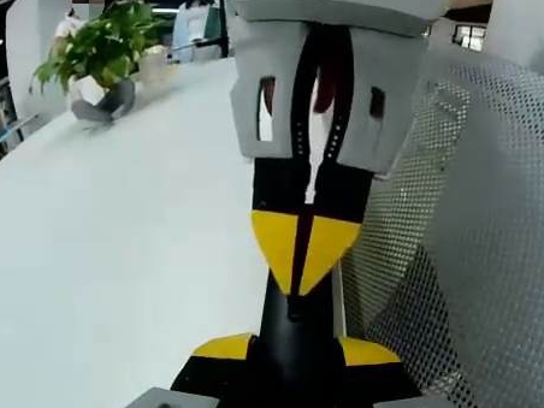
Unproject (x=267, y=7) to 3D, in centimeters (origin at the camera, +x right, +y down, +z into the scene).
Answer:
(-0.3, -6.7, 6.8)

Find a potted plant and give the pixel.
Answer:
(99,51)

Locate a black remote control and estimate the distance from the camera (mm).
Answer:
(293,382), 83 mm

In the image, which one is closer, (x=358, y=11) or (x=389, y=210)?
(x=358, y=11)

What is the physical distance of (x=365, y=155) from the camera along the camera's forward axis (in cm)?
9.2

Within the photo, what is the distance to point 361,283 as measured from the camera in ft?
0.51

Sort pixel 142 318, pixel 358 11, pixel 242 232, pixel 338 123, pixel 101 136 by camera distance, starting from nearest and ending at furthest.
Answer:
pixel 358 11 → pixel 338 123 → pixel 142 318 → pixel 242 232 → pixel 101 136

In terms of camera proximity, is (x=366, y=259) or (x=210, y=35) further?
(x=210, y=35)

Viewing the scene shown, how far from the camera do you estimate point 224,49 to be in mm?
1461

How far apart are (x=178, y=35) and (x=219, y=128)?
1.75 m

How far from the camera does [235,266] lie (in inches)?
6.56

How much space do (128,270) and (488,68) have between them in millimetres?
308

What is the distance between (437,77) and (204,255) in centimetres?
23.6

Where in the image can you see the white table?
(81, 261)

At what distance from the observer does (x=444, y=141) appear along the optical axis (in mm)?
147

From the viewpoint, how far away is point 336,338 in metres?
0.09

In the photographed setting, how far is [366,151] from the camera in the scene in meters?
0.09

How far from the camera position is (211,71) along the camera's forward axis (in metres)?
0.87

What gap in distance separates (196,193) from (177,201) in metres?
0.02

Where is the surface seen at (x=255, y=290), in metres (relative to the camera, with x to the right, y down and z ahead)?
(-0.011, 0.053, 0.151)
